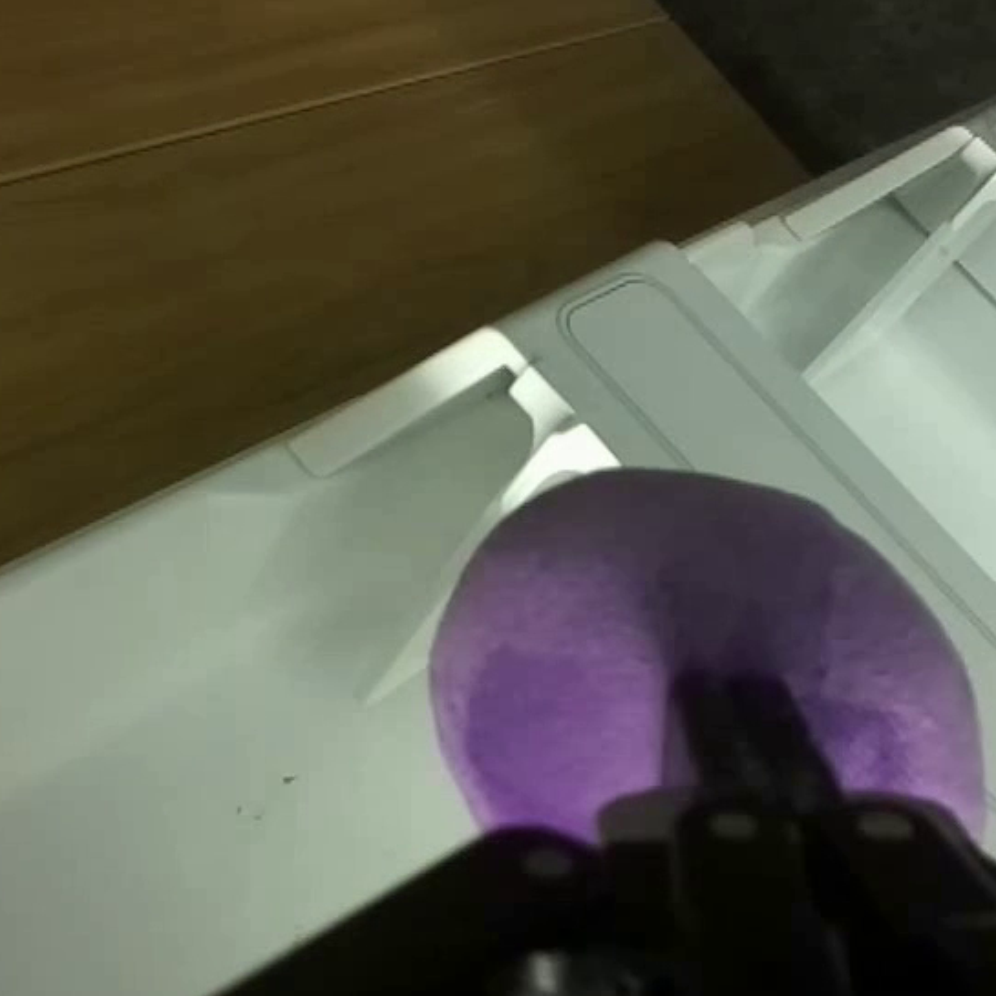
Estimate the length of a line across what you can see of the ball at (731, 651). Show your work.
Physical size: about 6.9 cm
Edges: (429, 657), (952, 647)
Size in the image = sqrt((952 - 429)^2 + (657 - 647)^2) = 523 px
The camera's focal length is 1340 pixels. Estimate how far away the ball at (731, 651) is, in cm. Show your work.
Depth = focal length * physical size / size in the image = 1340 * 6.9 / 523 = 17.7 cm
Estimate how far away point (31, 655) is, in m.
0.360
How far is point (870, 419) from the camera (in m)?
0.694
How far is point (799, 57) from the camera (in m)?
1.260
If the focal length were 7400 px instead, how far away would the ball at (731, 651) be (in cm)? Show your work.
Depth = focal length * physical size / size in the image = 7400 * 6.9 / 523 = 97.6 cm
